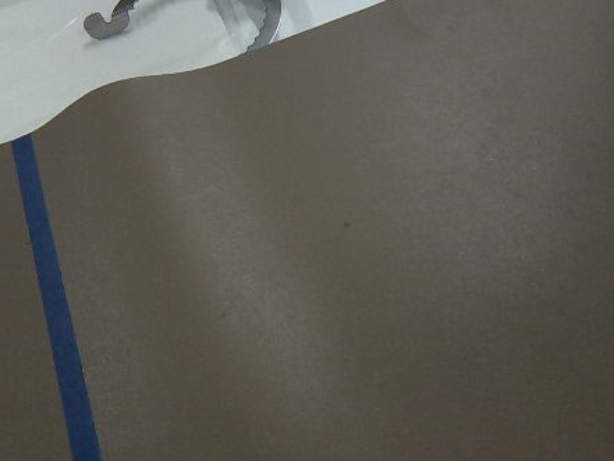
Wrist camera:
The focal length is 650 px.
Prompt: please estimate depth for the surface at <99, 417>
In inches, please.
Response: 9.4 inches, roughly.

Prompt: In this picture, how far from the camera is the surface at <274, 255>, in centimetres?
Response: Estimated at 26.5 centimetres.

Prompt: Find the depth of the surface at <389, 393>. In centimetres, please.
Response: It's about 23.1 centimetres away.

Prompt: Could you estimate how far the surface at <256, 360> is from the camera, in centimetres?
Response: Somewhere near 24.2 centimetres.

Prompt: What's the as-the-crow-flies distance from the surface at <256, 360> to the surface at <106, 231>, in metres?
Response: approx 0.091 metres

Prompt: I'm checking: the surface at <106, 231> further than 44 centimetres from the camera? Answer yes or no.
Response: no

